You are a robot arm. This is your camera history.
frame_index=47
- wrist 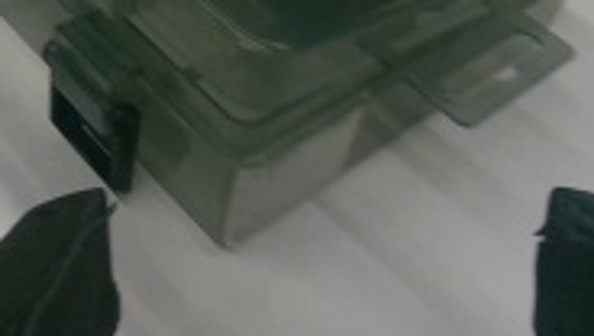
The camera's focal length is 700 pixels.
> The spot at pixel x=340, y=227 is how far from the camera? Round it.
17 cm.
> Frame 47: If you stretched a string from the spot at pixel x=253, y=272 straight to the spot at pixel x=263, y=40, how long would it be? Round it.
6 cm.
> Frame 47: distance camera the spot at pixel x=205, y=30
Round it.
12 cm.
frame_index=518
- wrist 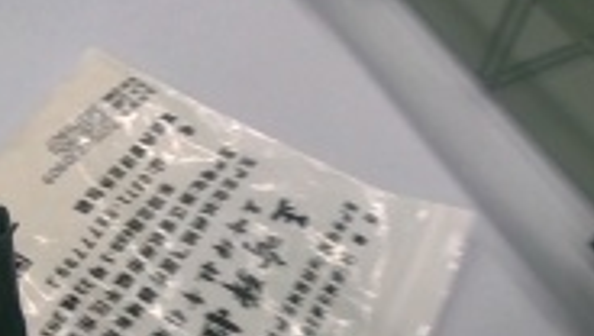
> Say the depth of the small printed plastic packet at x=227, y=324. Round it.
13 cm.
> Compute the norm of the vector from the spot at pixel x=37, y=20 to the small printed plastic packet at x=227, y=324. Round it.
10 cm.
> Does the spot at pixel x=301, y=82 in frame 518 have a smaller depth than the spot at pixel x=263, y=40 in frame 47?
No.
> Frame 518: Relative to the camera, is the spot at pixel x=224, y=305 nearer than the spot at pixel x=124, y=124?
Yes.
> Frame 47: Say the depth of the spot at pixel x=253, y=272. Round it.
15 cm.
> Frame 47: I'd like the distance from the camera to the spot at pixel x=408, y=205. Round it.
17 cm.
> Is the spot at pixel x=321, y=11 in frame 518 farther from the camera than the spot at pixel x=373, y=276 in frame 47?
Yes.
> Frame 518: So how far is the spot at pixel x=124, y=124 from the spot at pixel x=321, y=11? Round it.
6 cm.
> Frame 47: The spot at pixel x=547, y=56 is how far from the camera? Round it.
17 cm.
